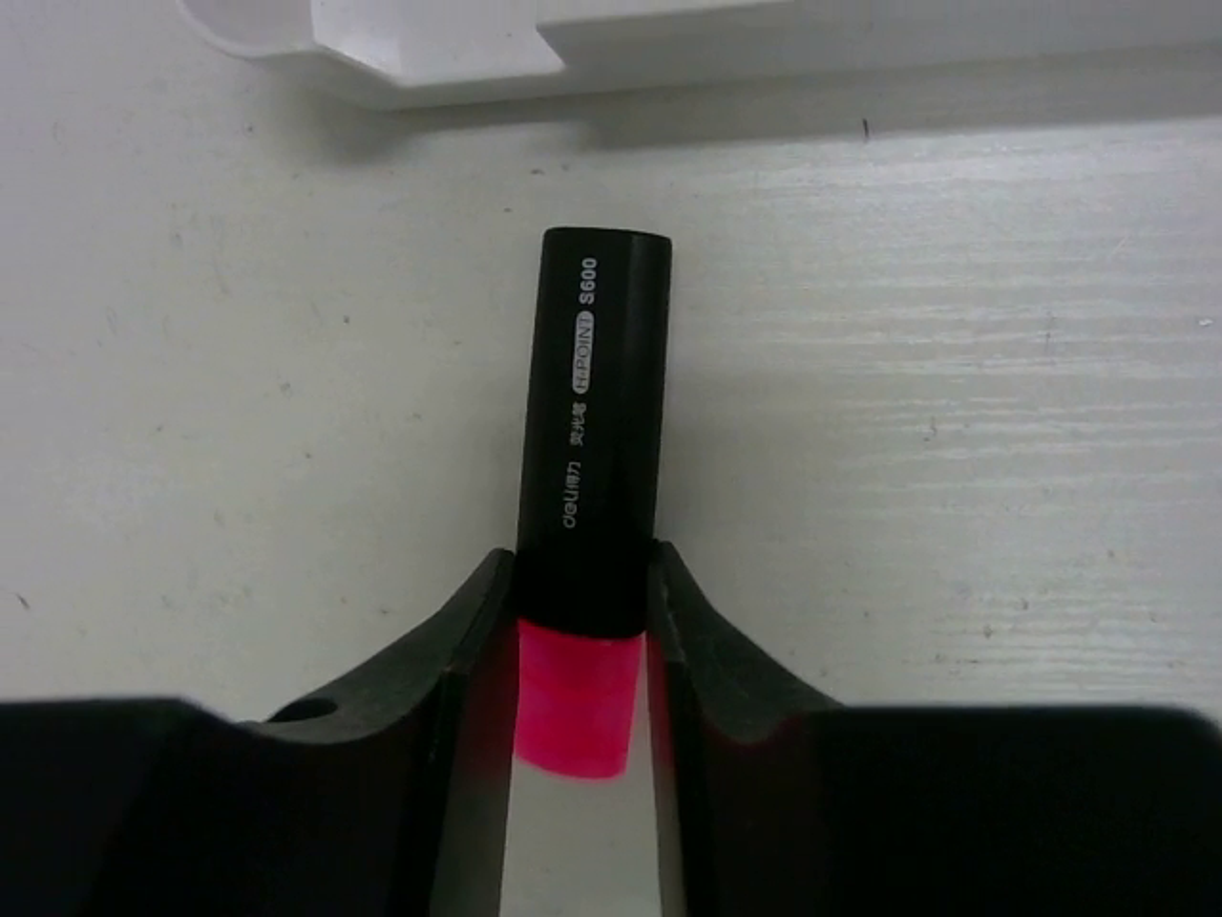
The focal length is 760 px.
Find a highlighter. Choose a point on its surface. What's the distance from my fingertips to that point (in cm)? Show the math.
Where the fingertips would meet: at (588, 562), depth ≈ 14.9 cm
Highlighter: at (587, 505), depth ≈ 13.7 cm
Forward = object depth − fingertip depth = 13.7 − 14.9 = -1.2 cm
Right of the fingertips ≈ 0.0 cm
Down from the fingertips ≈ -1.2 cm
Straight-line distance = √(forward² + right² + down²) = √((-1.2)² + 0.0² + (-1.2)²) = 1.7 cm
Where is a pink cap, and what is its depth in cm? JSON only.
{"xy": [579, 679], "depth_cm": 14.3}
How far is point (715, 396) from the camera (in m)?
0.142
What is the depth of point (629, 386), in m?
0.137
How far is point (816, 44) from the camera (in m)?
0.122
